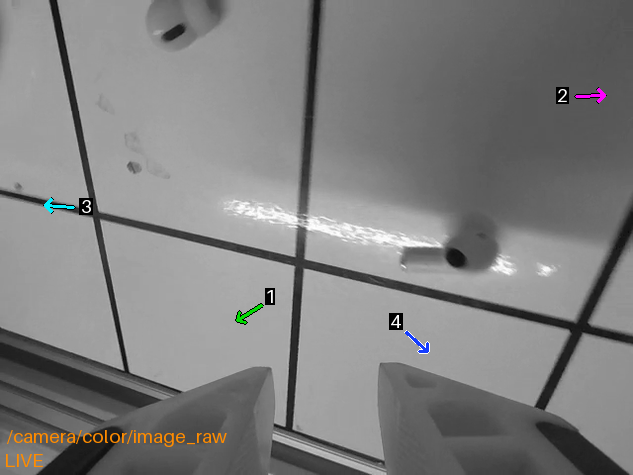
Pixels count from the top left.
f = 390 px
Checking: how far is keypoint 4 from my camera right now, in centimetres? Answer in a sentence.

In camera coordinates, keypoint 4 has a depth of 15.3 cm.

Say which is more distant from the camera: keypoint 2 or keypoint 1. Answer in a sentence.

Looking at keypoint 2 and keypoint 1, the one further back is keypoint 1.

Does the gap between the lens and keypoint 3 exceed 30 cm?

no

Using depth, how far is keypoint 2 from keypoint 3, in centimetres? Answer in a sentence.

Taking depth into account, keypoint 2 and keypoint 3 are 22.3 cm apart.

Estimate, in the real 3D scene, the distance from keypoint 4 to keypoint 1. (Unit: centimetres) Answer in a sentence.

The segment joining keypoint 4 and keypoint 1 has a length of 8.3 cm.

